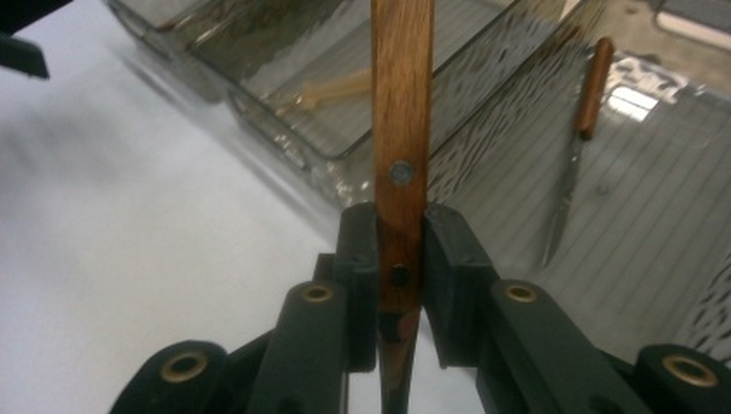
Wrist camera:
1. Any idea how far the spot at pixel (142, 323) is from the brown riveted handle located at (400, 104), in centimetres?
24.8 cm
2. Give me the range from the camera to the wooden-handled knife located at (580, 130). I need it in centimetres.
27.2 cm
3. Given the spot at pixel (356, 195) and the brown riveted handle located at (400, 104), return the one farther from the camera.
The spot at pixel (356, 195)
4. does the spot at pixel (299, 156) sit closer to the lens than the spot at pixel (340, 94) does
Yes
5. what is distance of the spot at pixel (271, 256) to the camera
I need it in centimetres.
26.1 cm
